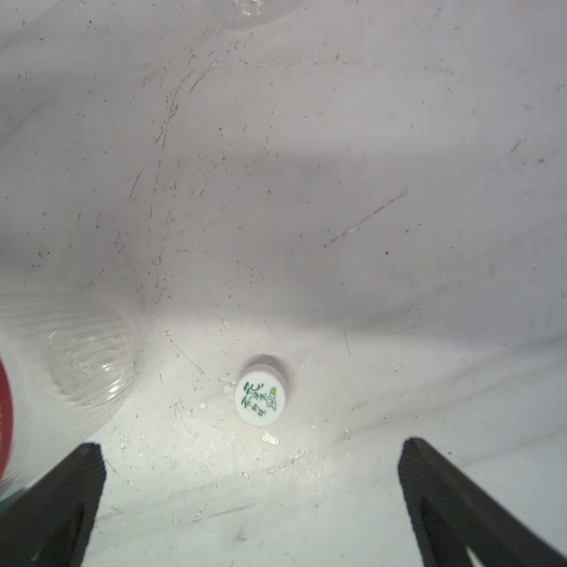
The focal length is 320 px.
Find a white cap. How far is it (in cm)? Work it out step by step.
Position in the image: (261, 398)
Edges: (236, 386), (285, 403)
Size in pixels = sqrt((285 - 236)**2 + (403 - 386)**2) = 52 px
Physical size ~ 2.9 cm
Depth = focal length * physical size / size in pixels = 320 * 2.9 / 52 = 17.8 cm
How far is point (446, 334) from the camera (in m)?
0.176
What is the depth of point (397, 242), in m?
0.180
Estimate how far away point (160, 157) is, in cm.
19.8
